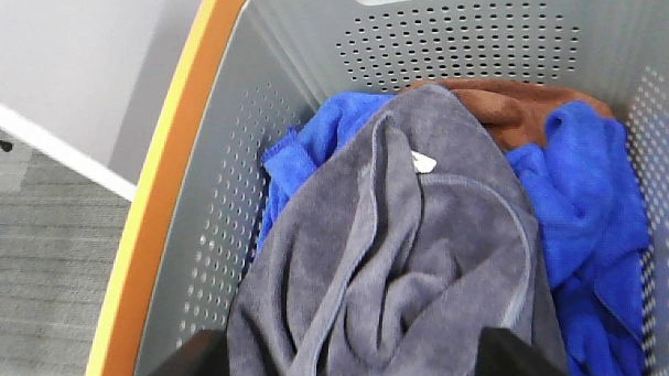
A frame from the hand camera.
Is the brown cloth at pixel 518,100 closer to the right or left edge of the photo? Right
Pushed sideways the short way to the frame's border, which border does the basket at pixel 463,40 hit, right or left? Right
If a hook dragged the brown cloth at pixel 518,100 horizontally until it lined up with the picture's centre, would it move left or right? Left
